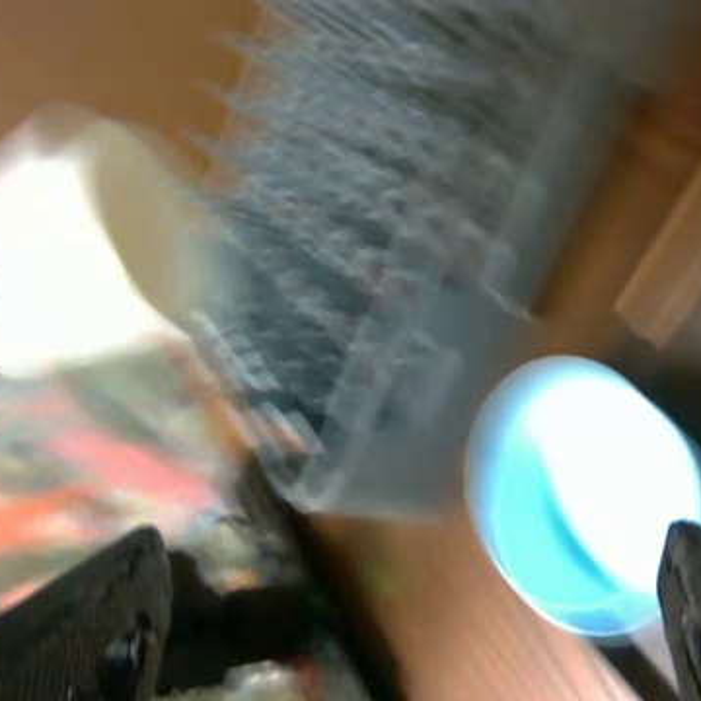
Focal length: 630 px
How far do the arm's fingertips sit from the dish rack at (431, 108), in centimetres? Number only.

44.0

